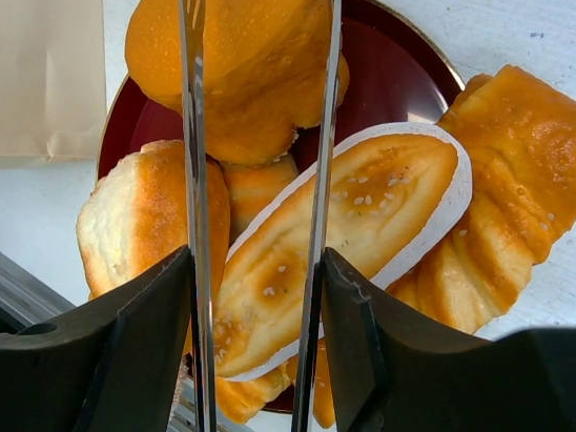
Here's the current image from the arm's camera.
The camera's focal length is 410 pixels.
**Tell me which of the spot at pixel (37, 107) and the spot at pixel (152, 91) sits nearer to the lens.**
the spot at pixel (152, 91)

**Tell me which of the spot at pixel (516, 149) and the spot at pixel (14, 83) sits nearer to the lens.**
the spot at pixel (516, 149)

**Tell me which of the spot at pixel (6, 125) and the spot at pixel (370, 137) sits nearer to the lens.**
the spot at pixel (370, 137)

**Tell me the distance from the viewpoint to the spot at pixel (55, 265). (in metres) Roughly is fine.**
0.41 m

